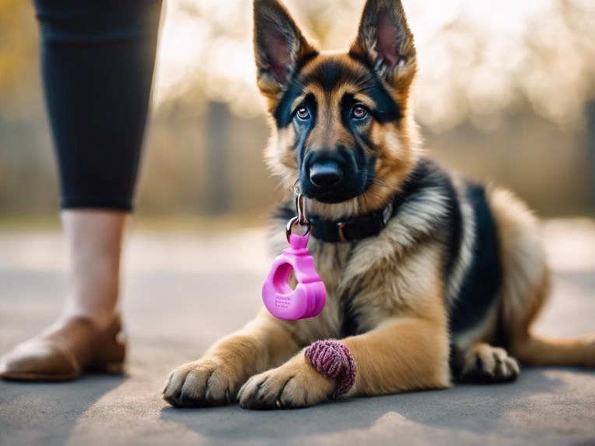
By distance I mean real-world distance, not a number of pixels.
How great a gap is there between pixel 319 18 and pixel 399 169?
17.2 meters

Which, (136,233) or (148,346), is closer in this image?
(148,346)

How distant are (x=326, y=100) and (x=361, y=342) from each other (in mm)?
1071

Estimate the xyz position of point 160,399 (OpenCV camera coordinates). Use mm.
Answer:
(-483, 623, 2700)

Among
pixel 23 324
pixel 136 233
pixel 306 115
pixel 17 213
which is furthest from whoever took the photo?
pixel 17 213

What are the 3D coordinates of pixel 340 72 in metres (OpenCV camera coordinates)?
(0.19, -0.66, 3.37)

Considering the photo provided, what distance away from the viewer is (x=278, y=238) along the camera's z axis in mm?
3472

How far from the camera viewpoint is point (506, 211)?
13.6 feet

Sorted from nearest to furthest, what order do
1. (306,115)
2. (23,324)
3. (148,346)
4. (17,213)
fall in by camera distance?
1. (306,115)
2. (148,346)
3. (23,324)
4. (17,213)

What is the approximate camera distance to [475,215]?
392 cm

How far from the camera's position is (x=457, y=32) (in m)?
21.4

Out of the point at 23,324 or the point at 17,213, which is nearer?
the point at 23,324

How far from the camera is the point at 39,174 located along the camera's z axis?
2111 centimetres

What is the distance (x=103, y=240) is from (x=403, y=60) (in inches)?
63.4

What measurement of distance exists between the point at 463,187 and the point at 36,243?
10348 mm

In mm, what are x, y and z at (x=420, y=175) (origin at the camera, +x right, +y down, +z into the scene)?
(572, -220, 3590)

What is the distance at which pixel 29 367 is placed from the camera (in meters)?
3.03

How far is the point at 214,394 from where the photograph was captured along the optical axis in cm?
252

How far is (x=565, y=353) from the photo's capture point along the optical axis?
143 inches

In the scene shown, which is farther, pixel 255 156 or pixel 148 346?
pixel 255 156

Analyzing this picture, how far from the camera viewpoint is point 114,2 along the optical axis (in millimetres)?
3493

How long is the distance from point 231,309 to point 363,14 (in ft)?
9.62

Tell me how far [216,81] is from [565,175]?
10.2m
